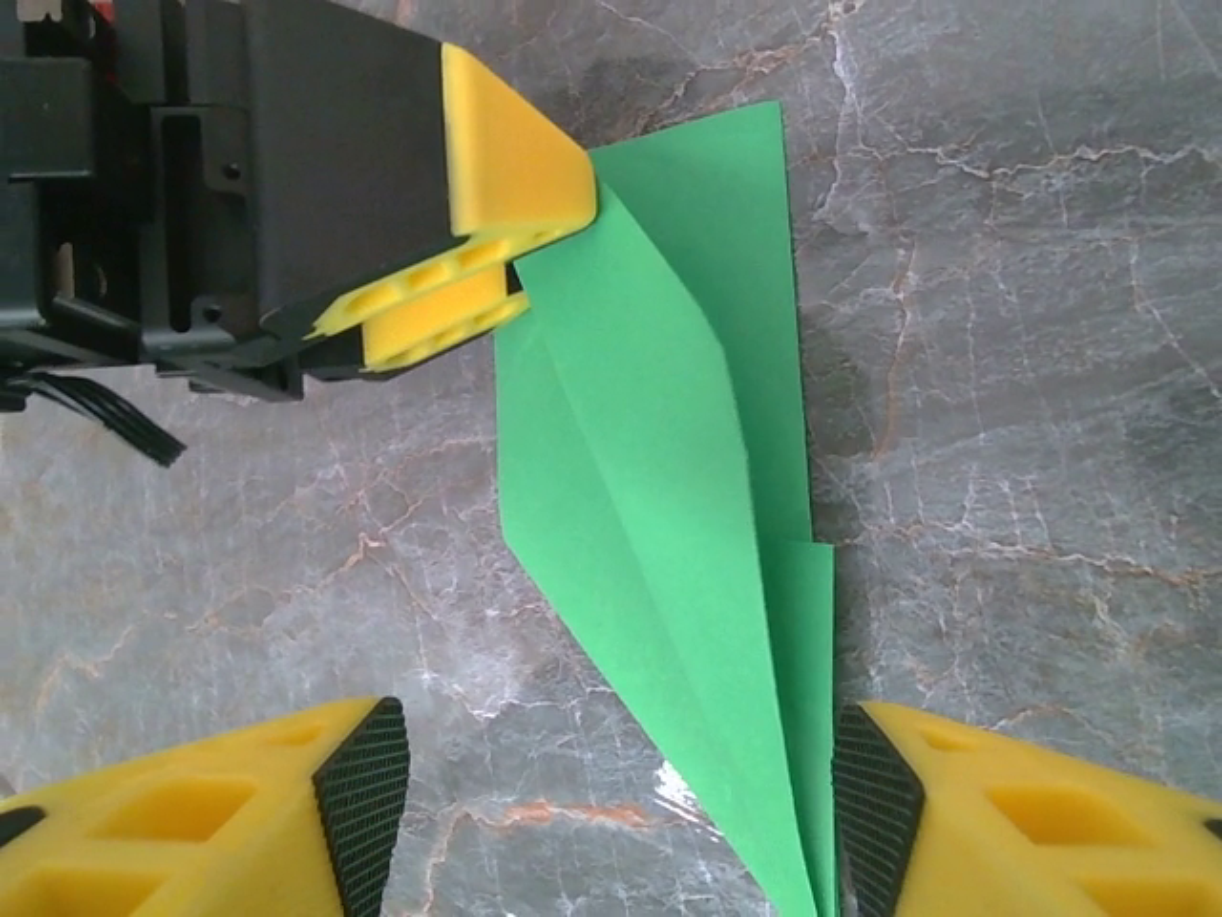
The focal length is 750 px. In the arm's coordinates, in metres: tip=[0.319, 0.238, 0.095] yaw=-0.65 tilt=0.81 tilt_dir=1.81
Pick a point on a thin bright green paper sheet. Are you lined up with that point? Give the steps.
Thin bright green paper sheet: pixel (694, 247)
Going straight down, the gripper lands at: (859, 628)
Gap right in the image ≈ -0.038 m
Gap up in the image ≈ 0.084 m
Image right, in the arm's axes = (cos(yaw), sin(yaw)) = (cos(-0.65), sin(-0.65)) = (0.796, -0.605)
Image up, in the arm's axes = (-sin(yaw), cos(yaw)) = (0.605, 0.796)
Move = gap right × image right + gap up × image up = -0.038 × (0.796, -0.605) + 0.084 × (0.605, 0.796) = (0.021, 0.090) m
Target = tip + move = (0.319, 0.238) + (0.021, 0.090) = (0.340, 0.328) m
Distance to move = √(0.021² + 0.090²) = 0.092 m
Lined up (within 0.02 m)? 0.092 ≥ 0.02, so no
